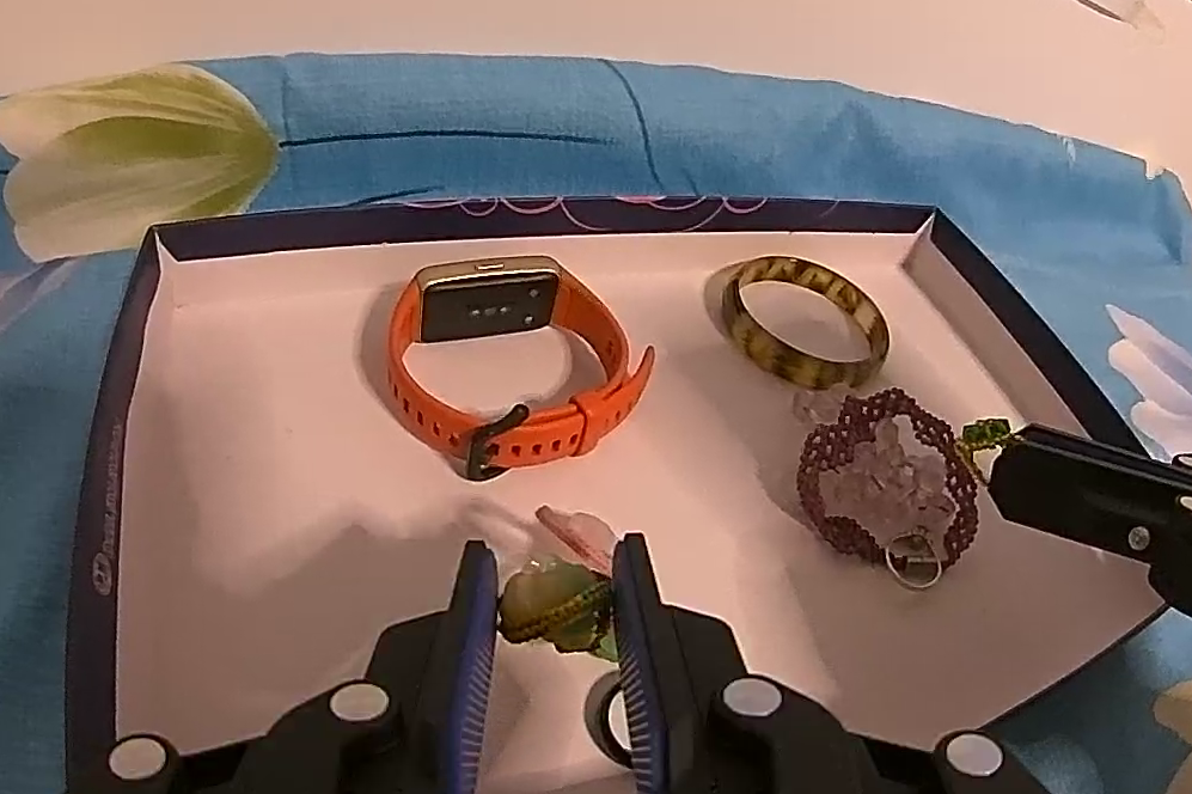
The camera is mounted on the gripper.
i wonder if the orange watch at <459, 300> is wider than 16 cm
No.
